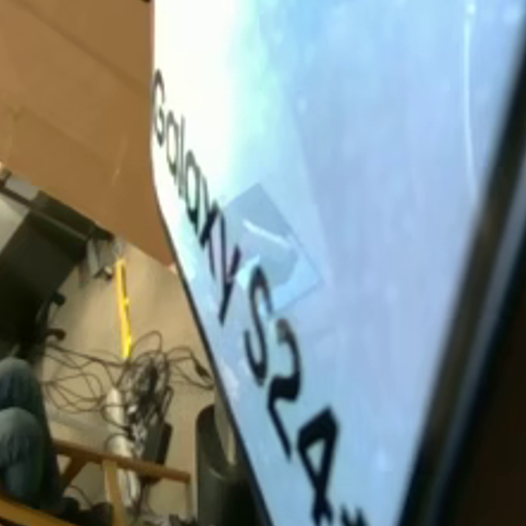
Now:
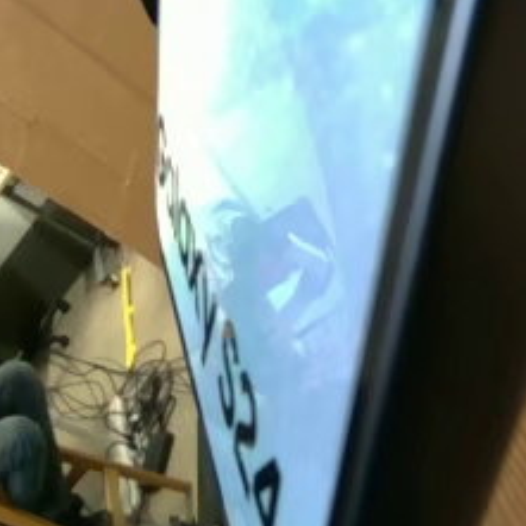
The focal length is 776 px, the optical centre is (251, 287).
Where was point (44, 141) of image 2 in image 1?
[31, 132]
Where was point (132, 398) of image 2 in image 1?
[129, 390]
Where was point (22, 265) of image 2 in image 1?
[15, 259]
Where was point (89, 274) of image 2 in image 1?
[83, 267]
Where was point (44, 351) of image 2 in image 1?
[39, 344]
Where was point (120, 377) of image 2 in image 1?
[116, 369]
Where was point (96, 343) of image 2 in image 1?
[92, 336]
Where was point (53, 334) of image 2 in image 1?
[49, 327]
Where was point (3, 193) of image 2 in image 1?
out of view
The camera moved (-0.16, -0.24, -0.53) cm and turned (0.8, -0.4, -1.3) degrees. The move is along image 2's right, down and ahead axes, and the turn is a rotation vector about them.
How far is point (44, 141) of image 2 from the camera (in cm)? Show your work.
Same point in image 1: (31, 132)
Lens distortion: small
Without the rotation = (31, 132) rotated by (-0.8, 0.4, 1.3) degrees = (41, 139)
Parallax in x = 41 - 44 = -3 px, too small to triangulate
Estimated depth ≈ 78.8 cm
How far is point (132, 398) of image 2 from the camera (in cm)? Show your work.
Same point in image 1: (129, 390)
Lens distortion: small
Without the rotation = (129, 390) rotated by (-0.8, 0.4, 1.3) degrees = (132, 398)
Parallax in x = 132 - 132 = 0 px, too small to triangulate
Estimated depth ≈ 330.8 cm
